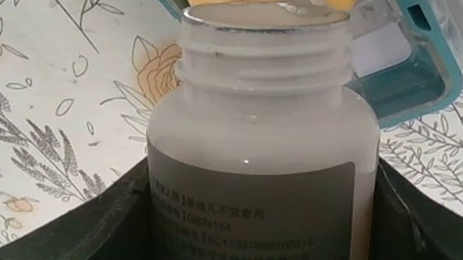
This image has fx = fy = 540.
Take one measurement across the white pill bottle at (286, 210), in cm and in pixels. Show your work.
Real size ~ 4.5 cm
Edge pixels: (153, 210), (371, 210)
Size in pixels = 371 - 153 = 218 px
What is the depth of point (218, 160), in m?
0.099
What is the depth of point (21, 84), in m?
0.208
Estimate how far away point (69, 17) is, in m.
0.183
